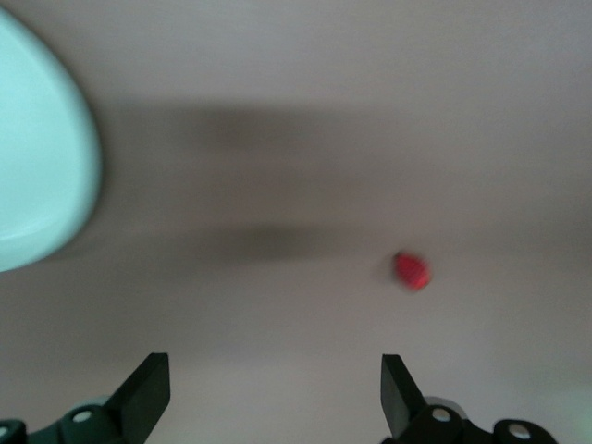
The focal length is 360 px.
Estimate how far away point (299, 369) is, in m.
0.390
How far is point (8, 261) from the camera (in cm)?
26.6
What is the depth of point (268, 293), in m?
0.342
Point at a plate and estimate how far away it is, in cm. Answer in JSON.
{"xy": [41, 176], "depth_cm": 25.7}
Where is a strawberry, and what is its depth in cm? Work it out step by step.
Pixel: (412, 271)
Edge pixels: (394, 254), (426, 285)
Apparent size = √((426 − 394)² + (285 − 254)²) = 45 px
True size ≈ 4.1 cm
Distance from the camera = focal length × true size ÷ apparent size = 360 × 4.1 ÷ 45 = 32.8 cm
